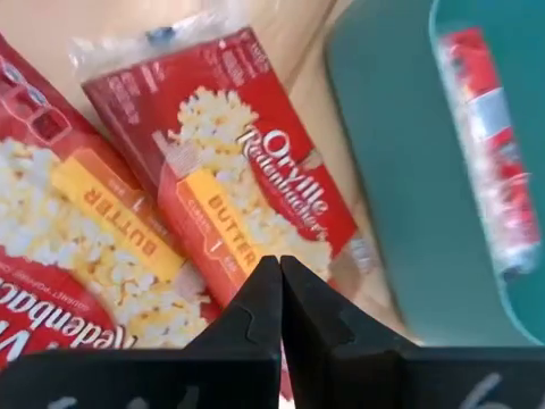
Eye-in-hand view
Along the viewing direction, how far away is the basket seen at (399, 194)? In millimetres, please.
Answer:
228 millimetres.
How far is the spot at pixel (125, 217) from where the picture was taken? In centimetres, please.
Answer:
14.3 centimetres.
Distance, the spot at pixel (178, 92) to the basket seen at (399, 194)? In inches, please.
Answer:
5.6 inches.
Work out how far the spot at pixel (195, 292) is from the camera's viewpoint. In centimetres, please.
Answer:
15.7 centimetres.
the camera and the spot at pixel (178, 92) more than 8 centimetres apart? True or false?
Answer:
True.
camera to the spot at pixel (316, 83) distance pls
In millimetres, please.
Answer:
243 millimetres.
